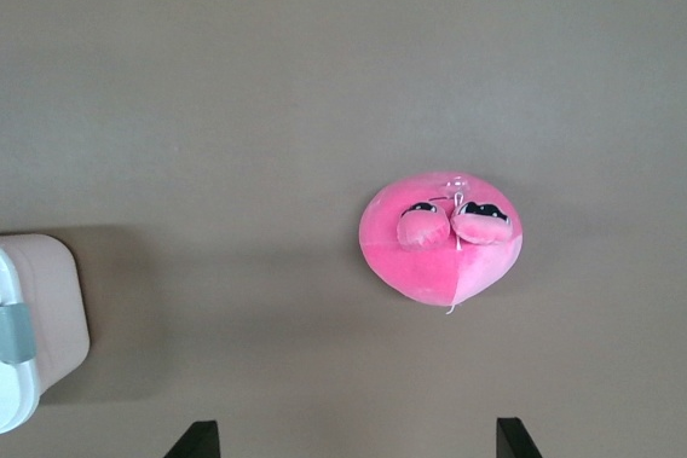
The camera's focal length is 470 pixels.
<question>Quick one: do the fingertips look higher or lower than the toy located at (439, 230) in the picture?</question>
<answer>Lower.</answer>
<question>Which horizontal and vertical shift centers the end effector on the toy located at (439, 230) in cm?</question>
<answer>5.8 centimetres to the right, then 5.2 centimetres up.</answer>
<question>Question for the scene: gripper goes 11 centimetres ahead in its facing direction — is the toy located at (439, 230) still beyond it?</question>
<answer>Yes.</answer>
